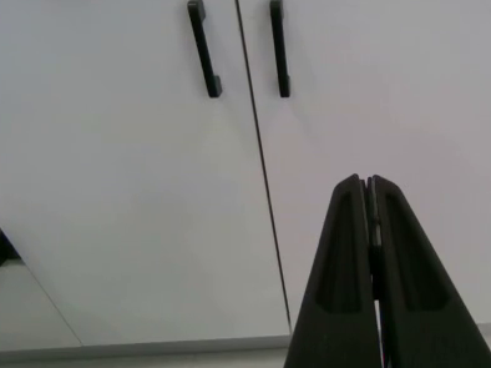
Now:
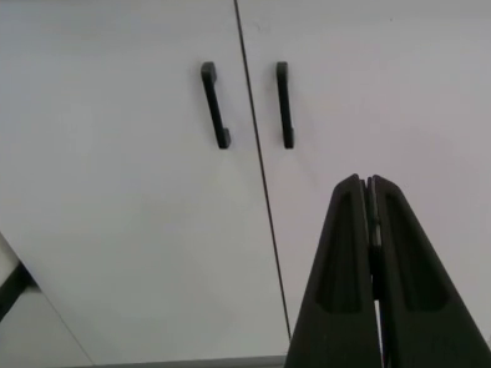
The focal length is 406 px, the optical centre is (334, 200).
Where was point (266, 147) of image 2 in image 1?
[260, 95]
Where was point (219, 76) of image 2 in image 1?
[208, 14]
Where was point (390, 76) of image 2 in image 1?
[393, 18]
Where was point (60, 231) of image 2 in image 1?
[43, 196]
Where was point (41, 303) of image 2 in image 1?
[25, 278]
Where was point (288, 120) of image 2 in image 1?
[284, 66]
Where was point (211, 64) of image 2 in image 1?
[199, 0]
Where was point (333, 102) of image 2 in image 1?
[332, 49]
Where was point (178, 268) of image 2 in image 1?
[170, 239]
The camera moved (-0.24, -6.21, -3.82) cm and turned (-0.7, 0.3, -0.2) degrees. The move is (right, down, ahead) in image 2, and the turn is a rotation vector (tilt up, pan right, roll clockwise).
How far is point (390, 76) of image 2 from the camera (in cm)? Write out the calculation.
In image 1: (393, 18)
Lens distortion: small
With the camera's turn undone = (393, 18) rotated by (0.7, -0.3, 0.2) degrees = (392, 12)
Disparity in y = 12 - 76 = -64 px
Pixels from centre = 12 - 200 = -188 px
Depth = (focal length × move down - pixels from centre × move ahead) / disparity = (406 × (-6.21) - (-188) × (-3.82)) / (-64) = (-2521.26 - 718.16) / (-64) = -3239.42 / (-64) = 50.6 cm
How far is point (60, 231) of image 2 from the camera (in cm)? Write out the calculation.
In image 1: (43, 196)
Lens distortion: small
With the camera's turn undone = (43, 196) rotated by (0.7, -0.3, 0.2) degrees = (40, 190)
Disparity in y = 190 - 231 = -41 px
Pixels from centre = 190 - 200 = -10 px
Depth = (focal length × move down - pixels from centre × move ahead) / disparity = (406 × (-6.21) - (-10) × (-3.82)) / (-41) = (-2521.26 - 38.2) / (-41) = -2559.46 / (-41) = 62.4 cm
